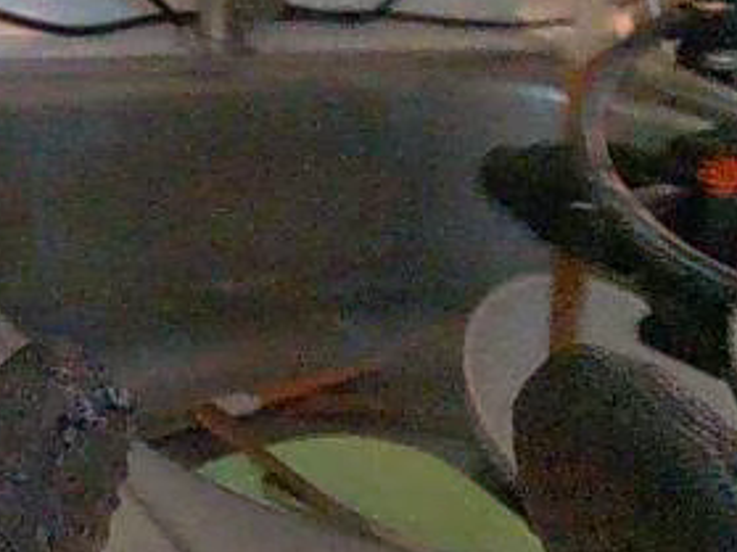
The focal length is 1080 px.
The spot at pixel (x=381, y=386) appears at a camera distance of 62 cm.
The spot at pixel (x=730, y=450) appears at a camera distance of 8 cm.
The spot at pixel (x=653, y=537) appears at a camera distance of 8 cm.
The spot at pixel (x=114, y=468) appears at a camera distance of 10 cm.
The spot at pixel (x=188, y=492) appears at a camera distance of 23 cm.
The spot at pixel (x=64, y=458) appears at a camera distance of 8 cm.
